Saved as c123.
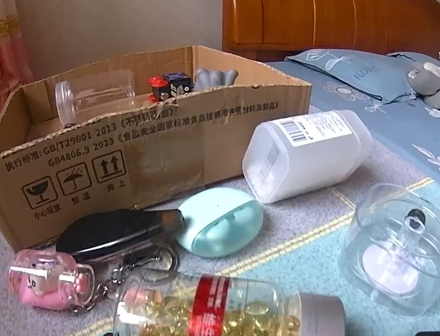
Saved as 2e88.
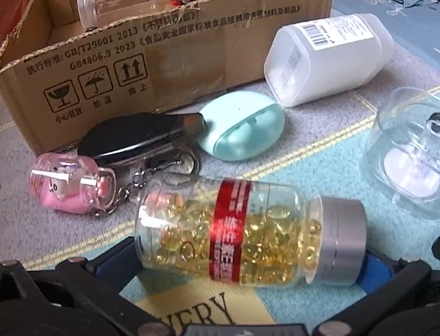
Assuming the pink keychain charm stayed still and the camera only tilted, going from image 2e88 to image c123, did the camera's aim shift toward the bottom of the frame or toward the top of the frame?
Toward the top of the frame

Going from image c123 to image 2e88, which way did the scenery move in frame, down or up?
Up

